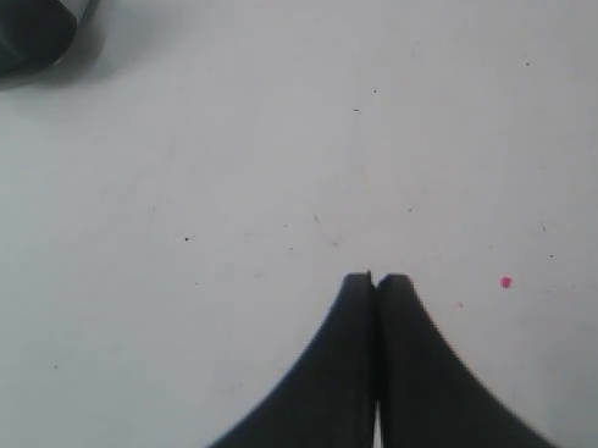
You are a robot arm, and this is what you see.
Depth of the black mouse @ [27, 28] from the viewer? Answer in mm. I'd estimate 389 mm.
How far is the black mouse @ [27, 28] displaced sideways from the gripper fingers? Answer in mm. For the black mouse @ [27, 28]: 221 mm to the left.
